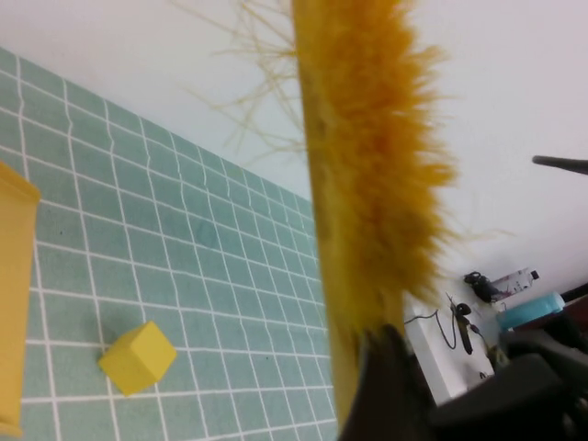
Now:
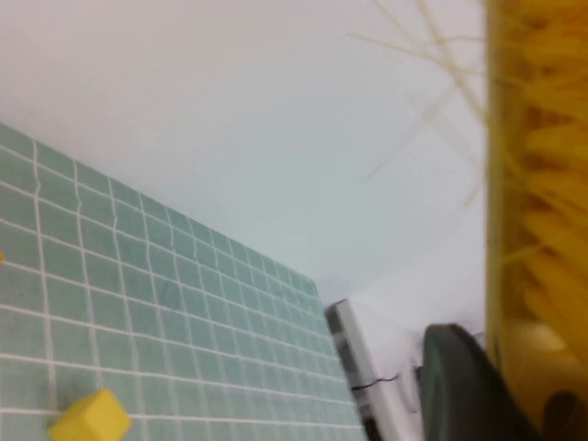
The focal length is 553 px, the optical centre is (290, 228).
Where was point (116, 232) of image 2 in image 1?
[150, 172]
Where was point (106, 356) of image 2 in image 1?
[147, 292]
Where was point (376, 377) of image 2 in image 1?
[415, 314]
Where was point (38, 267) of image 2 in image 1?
[75, 206]
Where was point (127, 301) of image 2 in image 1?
[164, 240]
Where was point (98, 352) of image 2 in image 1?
[140, 288]
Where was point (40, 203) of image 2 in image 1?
[73, 142]
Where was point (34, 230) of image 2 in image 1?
[69, 169]
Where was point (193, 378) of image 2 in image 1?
[233, 314]
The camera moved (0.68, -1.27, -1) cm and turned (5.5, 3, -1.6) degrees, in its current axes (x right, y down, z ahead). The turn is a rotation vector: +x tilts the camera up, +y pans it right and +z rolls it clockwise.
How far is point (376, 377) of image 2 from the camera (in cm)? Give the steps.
Same point in image 1: (415, 314)
Lens distortion: small
With the camera's turn undone = (415, 314) rotated by (-5.5, -3, 1.6) degrees = (384, 371)
Disparity in x = 384 - 376 = 8 px, too small to triangulate
Estimated depth: about 105.5 cm
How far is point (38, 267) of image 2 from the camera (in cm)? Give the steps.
Same point in image 1: (75, 206)
Lens distortion: small
With the camera's turn undone = (75, 206) rotated by (-5.5, -3, 1.6) degrees = (41, 253)
Disparity in y = 253 - 267 = -14 px
Pixels from centre = 253 - 228 = 25 px
Depth = (focal length * move down - pixels from centre * move ahead) / disparity = (553 * (-1.27) - 25 * (-1)) / (-14) = (-702.31 - (-25)) / (-14) = -677.31 / (-14) = 48.4 cm
